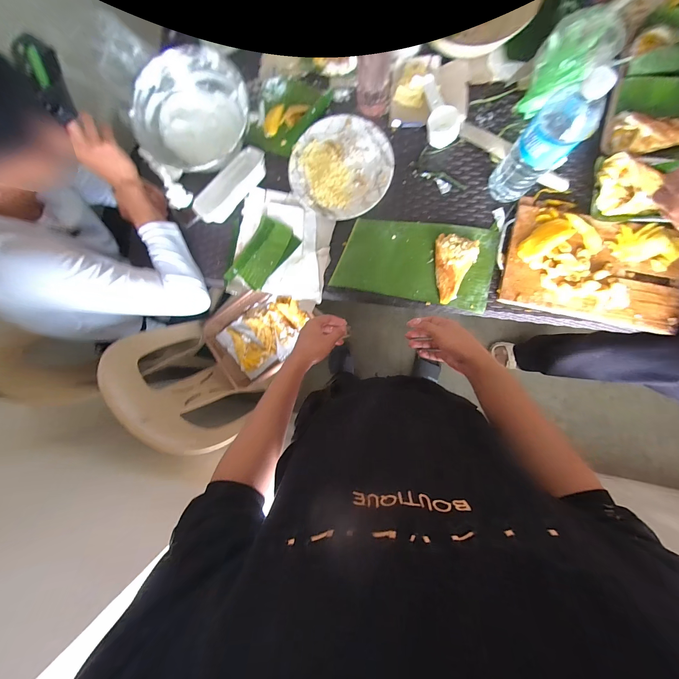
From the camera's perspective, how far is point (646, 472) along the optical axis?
1202mm

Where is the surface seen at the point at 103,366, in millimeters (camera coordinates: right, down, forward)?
(-543, 61, 671)

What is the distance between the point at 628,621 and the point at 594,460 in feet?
4.521

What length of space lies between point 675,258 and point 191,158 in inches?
39.22

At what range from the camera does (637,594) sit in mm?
227

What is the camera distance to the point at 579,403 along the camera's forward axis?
4.001 feet

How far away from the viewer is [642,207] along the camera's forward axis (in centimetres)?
54.7

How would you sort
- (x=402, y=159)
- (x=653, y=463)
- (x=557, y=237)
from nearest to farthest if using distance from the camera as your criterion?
(x=557, y=237)
(x=402, y=159)
(x=653, y=463)

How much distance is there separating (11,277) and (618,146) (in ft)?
3.621

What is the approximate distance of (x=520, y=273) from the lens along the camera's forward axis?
58.7 centimetres

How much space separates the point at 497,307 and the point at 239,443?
0.558m

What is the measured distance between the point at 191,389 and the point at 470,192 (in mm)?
861

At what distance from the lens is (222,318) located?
928 mm

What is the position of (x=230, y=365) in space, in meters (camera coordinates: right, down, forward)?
(-0.359, 0.086, 0.955)

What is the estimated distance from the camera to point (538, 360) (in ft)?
3.778

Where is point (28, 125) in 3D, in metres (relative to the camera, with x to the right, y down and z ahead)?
(-0.596, -0.409, 0.558)

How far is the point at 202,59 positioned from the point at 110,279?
47.3 centimetres

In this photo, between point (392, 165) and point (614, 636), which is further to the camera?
point (392, 165)

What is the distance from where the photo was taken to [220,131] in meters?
0.648

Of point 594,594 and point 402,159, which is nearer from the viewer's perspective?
point 594,594

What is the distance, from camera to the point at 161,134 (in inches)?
24.27

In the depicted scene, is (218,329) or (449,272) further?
(218,329)

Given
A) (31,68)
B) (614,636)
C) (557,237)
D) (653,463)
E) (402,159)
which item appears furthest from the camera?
(653,463)
